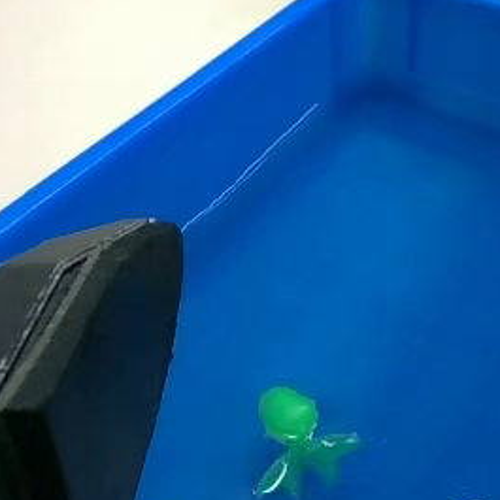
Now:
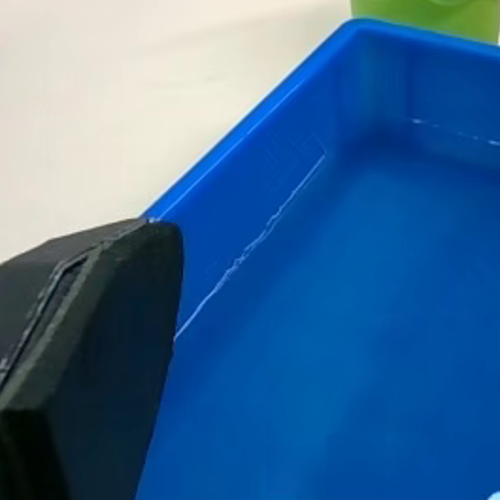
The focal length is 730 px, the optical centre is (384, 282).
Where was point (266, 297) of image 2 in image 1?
[240, 242]
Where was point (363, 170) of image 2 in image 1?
[356, 122]
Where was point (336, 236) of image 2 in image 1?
[321, 186]
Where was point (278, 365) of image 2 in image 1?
[244, 312]
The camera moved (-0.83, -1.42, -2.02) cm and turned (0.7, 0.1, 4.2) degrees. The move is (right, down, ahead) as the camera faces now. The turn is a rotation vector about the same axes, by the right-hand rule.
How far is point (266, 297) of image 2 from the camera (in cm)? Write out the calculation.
Same point in image 1: (240, 242)
Lens distortion: small
Without the rotation = (240, 242) rotated by (-0.7, -0.1, -4.2) degrees = (237, 262)
Parallax in y = 262 − 297 = -35 px
Pixels from centre = 262 − 282 = -20 px
Depth = (focal length × move down − pixels from centre × move ahead) / parallax = (730 × (-1.42) − (-20) × (-2.02)) / (-35) = (-1036.6 − 40.4) / (-35) = -1077 / (-35) = 30.8 cm
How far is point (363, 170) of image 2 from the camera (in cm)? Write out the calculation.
Same point in image 1: (356, 122)
Lens distortion: small
Without the rotation = (356, 122) rotated by (-0.7, -0.1, -4.2) degrees = (344, 134)
Parallax in y = 134 − 170 = -36 px
Pixels from centre = 134 − 282 = -148 px
Depth = (focal length × move down − pixels from centre × move ahead) / parallax = (730 × (-1.42) − (-148) × (-2.02)) / (-36) = (-1036.6 − 298.96) / (-36) = -1335.56 / (-36) = 37.1 cm
